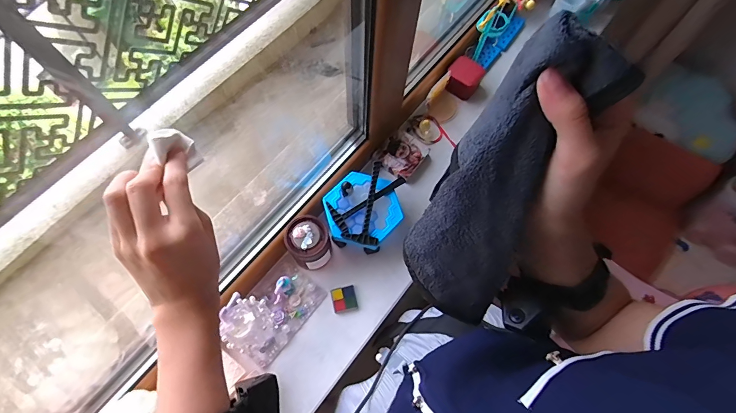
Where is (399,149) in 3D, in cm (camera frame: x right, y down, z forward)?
(5.9, -10.6, 69.4)

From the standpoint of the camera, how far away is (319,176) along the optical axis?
25.32 inches

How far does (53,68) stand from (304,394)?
41.94 inches

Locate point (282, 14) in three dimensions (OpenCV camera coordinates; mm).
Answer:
(-340, -766, 1475)

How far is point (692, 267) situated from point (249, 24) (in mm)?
1909

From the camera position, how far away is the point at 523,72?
0.189m

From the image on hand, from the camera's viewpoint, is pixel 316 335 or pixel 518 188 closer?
pixel 518 188

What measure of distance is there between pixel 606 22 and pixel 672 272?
1.115 metres

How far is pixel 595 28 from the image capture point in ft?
2.928

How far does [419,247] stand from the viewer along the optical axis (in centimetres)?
27.8

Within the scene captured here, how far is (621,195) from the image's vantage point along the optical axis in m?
1.358

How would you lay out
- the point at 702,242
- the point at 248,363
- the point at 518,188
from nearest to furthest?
the point at 518,188 < the point at 248,363 < the point at 702,242

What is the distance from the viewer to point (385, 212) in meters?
0.613

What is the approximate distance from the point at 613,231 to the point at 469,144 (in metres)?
1.549

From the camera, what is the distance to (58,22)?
94.3 cm

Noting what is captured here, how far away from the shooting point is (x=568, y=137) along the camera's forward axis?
0.190 m

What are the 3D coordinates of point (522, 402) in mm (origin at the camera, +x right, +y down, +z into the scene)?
(101, 128, 243)

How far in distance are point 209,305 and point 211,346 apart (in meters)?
0.030

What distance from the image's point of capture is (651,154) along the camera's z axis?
46.78 inches

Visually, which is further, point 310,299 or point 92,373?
point 310,299

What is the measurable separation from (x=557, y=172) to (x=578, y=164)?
1.1 cm

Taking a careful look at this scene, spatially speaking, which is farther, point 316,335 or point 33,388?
point 316,335

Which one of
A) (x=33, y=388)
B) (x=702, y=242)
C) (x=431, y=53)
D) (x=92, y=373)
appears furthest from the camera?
(x=702, y=242)
